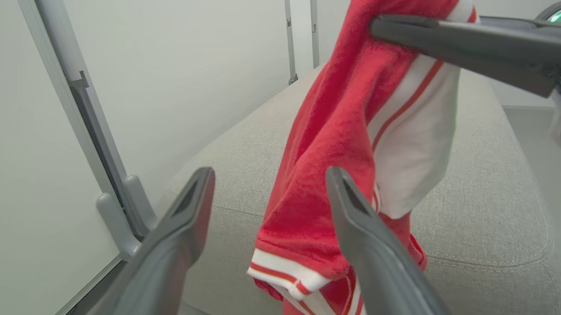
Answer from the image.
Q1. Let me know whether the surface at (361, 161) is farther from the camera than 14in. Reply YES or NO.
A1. NO.

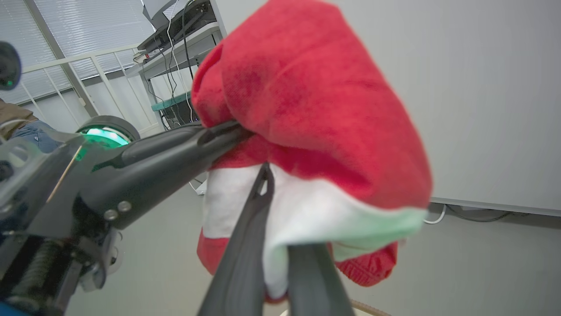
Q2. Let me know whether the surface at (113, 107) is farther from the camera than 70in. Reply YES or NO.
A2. YES.

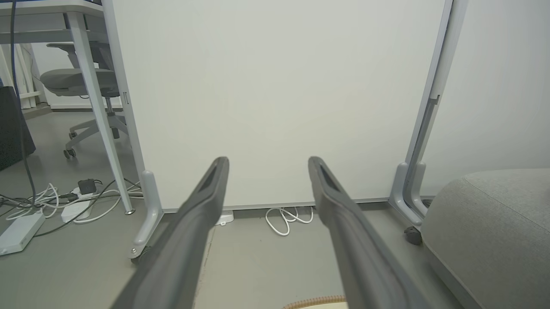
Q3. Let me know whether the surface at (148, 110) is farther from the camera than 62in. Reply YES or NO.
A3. NO.

